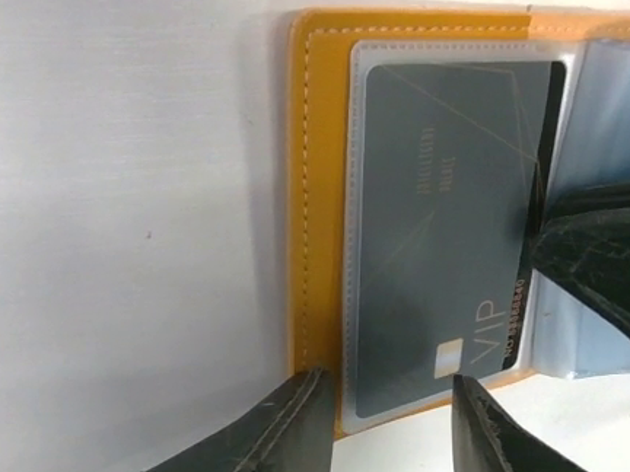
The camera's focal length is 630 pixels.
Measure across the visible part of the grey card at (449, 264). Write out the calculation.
Actual span ≈ 8.4 cm
Endpoints: (439, 393), (465, 63)
Apparent span = √((465 − 439)² + (393 − 63)²) = 331 px
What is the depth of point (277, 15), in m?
0.12
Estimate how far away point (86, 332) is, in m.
0.12
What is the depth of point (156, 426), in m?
0.14
